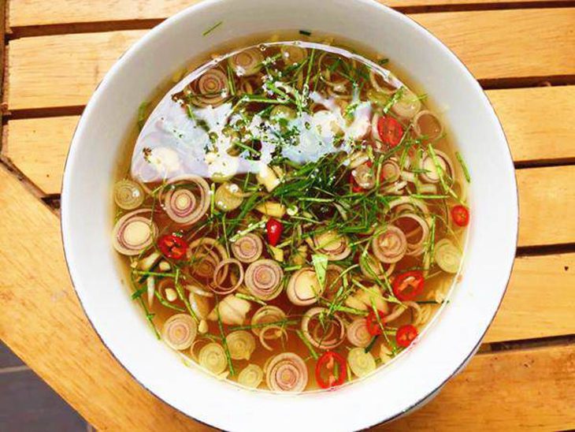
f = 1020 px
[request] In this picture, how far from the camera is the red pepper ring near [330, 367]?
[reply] 371 millimeters
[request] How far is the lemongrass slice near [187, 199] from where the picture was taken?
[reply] 368 millimeters
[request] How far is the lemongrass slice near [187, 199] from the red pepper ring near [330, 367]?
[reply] 81 millimeters
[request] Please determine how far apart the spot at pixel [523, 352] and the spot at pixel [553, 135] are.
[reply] 86 millimeters
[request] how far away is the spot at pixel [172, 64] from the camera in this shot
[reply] 361 millimeters
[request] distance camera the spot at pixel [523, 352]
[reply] 393 millimeters
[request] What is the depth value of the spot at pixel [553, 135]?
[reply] 401 millimeters
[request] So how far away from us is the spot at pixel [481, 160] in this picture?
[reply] 353 millimeters
